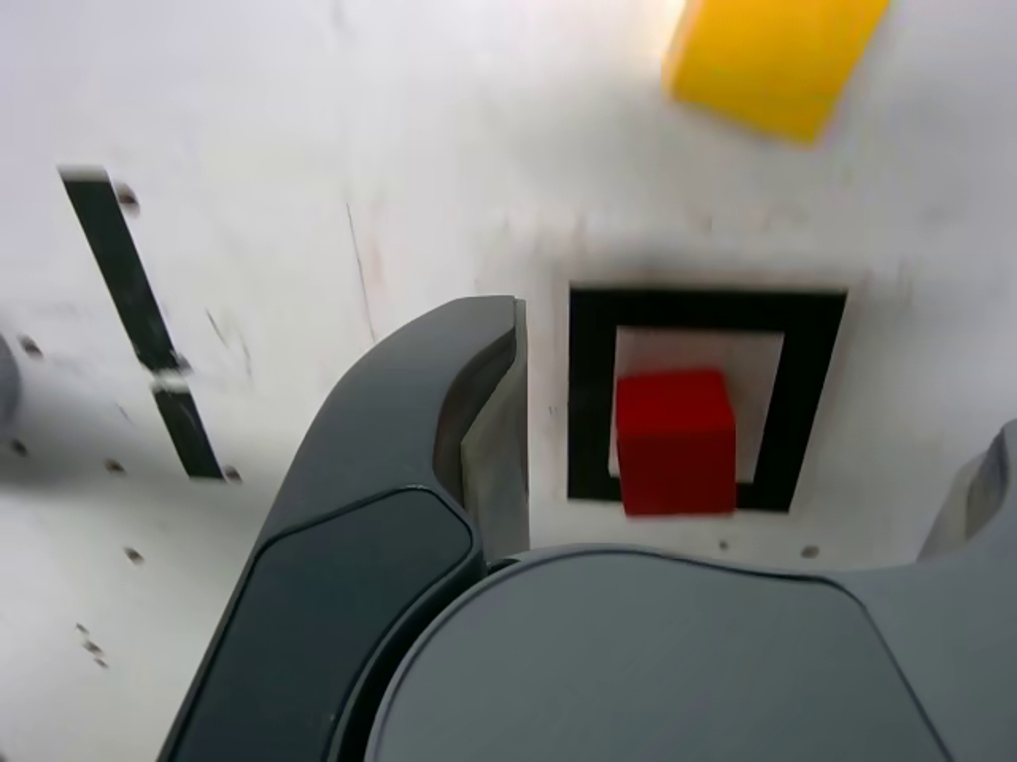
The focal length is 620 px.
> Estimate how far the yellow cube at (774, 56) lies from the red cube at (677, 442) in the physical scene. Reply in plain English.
The red cube at (677, 442) and the yellow cube at (774, 56) are 4.6 inches apart.
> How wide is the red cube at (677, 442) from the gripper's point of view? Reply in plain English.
The width of the red cube at (677, 442) is 1.6 inches.
